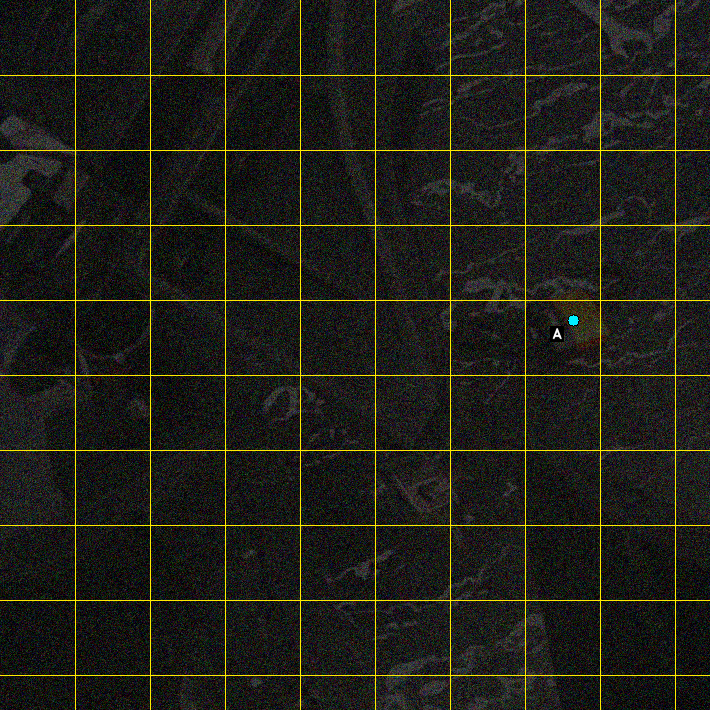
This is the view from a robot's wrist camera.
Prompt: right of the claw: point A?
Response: Yes.

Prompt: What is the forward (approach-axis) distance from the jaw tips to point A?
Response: 8.6 inches in the pointing direction.

